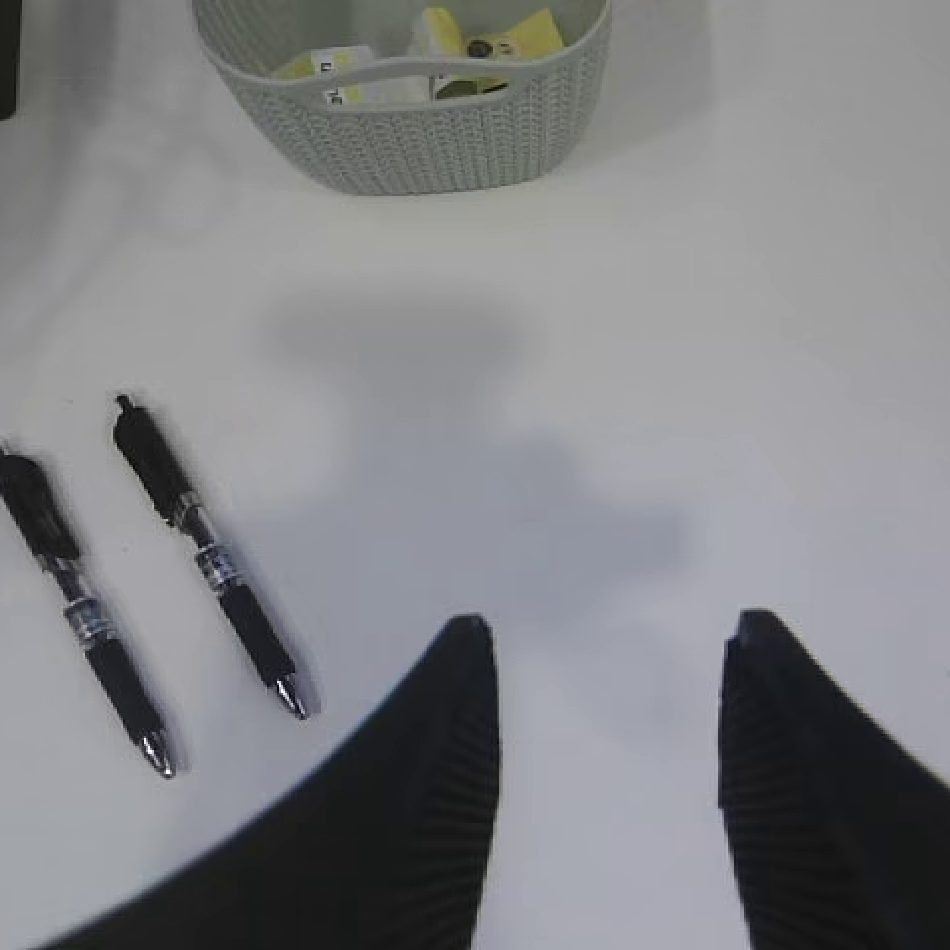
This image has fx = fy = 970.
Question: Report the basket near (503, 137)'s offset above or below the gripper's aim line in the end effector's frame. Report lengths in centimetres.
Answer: 2.3 up

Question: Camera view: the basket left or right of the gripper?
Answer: left

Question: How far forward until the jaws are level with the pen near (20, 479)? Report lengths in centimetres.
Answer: 23.6

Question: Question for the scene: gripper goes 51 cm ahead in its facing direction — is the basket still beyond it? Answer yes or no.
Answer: No

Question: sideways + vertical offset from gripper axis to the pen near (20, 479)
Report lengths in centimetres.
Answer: 21.7 to the left / 9.4 down

